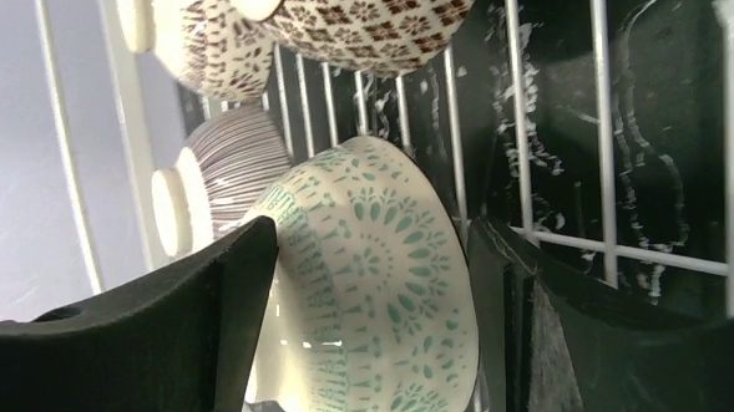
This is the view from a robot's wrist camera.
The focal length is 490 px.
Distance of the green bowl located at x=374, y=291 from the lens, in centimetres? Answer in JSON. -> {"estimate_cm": 13.9}
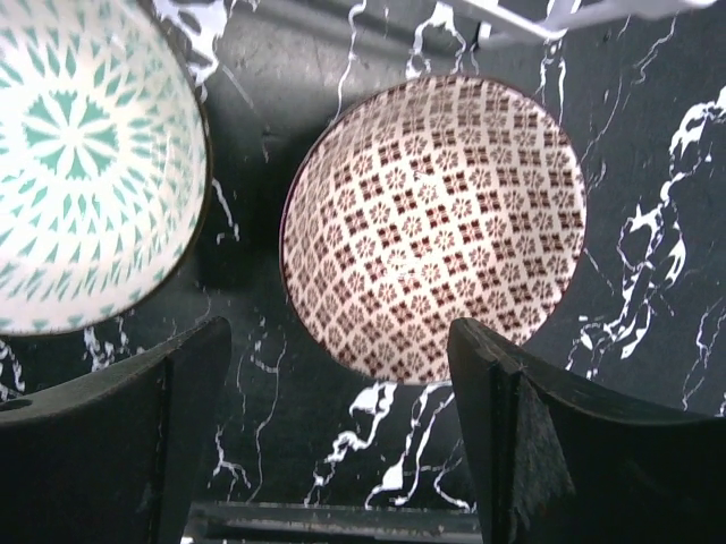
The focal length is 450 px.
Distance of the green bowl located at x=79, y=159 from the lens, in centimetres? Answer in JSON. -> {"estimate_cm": 17.1}
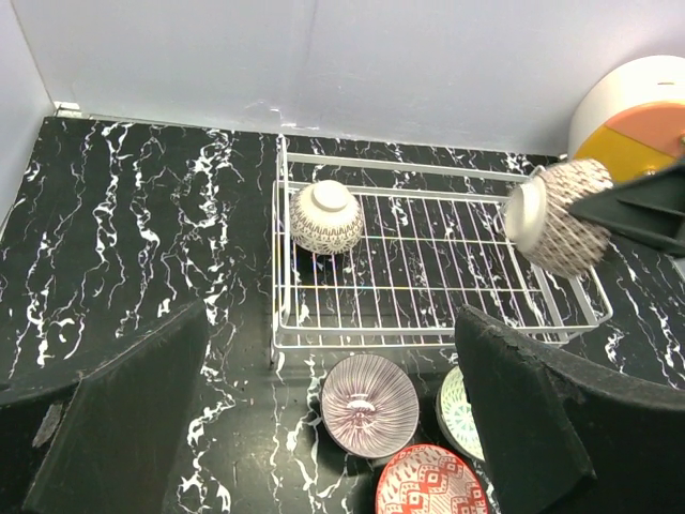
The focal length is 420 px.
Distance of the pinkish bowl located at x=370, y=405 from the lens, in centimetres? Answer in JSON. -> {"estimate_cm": 50.0}
